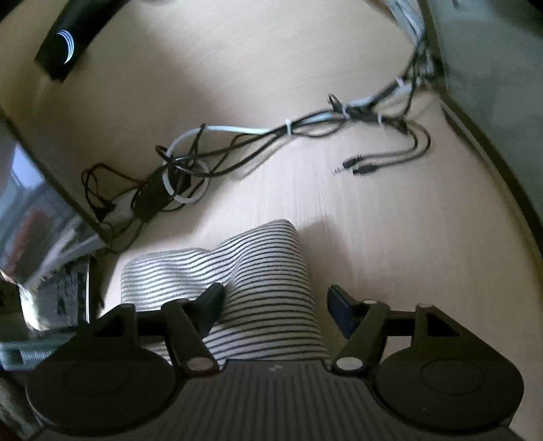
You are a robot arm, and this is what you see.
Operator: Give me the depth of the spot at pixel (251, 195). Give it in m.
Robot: It's roughly 0.290 metres from the lens.
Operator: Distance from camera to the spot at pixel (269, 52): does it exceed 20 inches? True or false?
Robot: false
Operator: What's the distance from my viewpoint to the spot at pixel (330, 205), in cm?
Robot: I'd say 22.6 centimetres.
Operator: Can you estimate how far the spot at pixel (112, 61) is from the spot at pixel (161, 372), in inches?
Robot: Around 15.4 inches.
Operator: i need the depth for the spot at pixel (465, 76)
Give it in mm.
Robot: The spot at pixel (465, 76) sits about 143 millimetres away.
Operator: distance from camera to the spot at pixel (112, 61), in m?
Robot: Roughly 0.241 metres.
